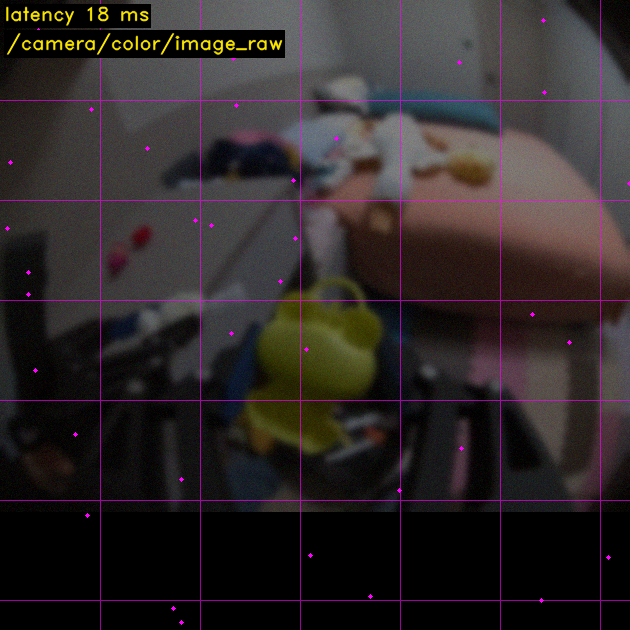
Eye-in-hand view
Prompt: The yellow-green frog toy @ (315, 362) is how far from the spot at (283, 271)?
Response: approx. 38.6 cm

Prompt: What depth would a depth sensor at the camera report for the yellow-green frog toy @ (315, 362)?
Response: approx. 9.0 cm

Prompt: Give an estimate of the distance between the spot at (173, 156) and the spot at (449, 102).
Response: approx. 187.7 cm

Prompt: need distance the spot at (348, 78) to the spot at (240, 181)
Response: approx. 182.6 cm

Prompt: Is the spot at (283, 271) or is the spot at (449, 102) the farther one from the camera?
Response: the spot at (449, 102)

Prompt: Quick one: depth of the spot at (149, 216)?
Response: approx. 49.1 cm

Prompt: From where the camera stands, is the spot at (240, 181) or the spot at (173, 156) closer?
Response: the spot at (240, 181)

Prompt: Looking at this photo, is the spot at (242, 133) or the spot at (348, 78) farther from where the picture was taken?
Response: the spot at (348, 78)

